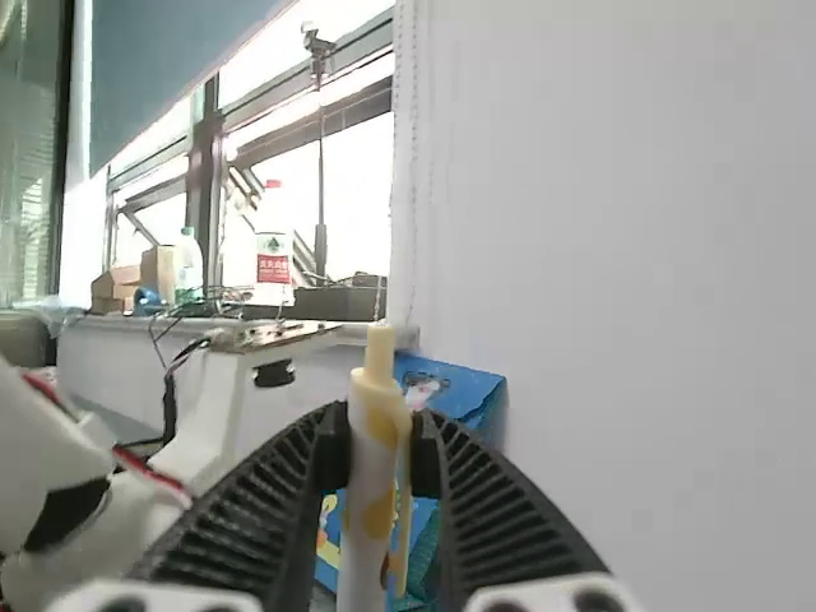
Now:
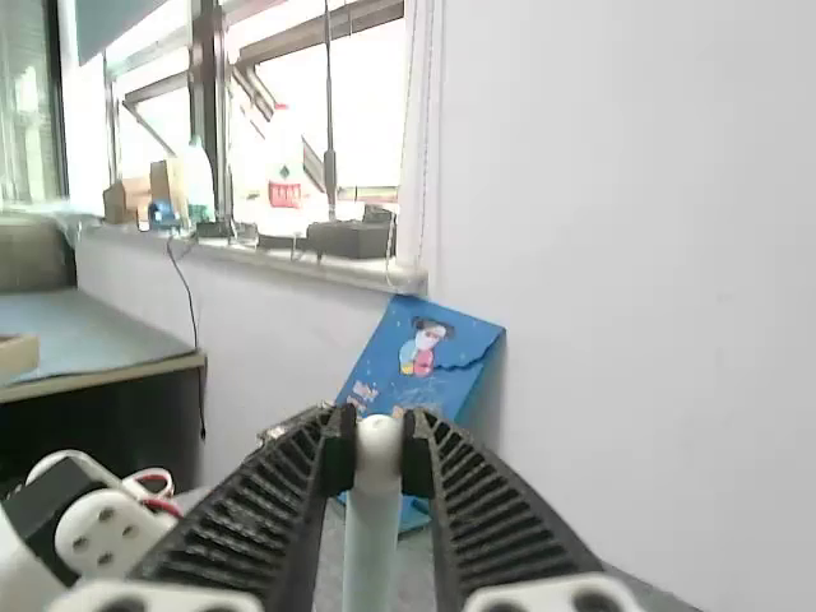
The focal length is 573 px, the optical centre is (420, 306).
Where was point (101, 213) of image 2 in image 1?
[87, 306]
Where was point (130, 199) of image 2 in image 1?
[118, 288]
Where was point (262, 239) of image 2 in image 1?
[246, 309]
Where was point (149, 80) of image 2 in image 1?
[149, 185]
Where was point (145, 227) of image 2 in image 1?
[130, 312]
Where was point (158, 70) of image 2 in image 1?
[158, 176]
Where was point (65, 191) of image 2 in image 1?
[55, 290]
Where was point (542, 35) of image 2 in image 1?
[532, 78]
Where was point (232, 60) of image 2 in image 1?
[230, 158]
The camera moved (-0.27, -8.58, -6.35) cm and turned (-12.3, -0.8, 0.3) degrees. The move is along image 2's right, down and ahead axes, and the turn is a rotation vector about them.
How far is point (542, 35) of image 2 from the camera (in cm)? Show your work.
In image 1: (532, 78)
Lens distortion: small
With the camera's turn undone = (532, 78) rotated by (12.3, 0.8, -0.3) degrees = (553, -82)
Parallax in y = -82 − 35 = -117 px
Pixels from centre = -82 − 306 = -388 px
Depth = (focal length × move down − pixels from centre × move ahead) ÷ parallax = (573 × (-8.58) − (-388) × (-6.35)) ÷ (-117) = (-4916.34 − 2463.8) ÷ (-117) = -7380.14 ÷ (-117) = 63.1 cm
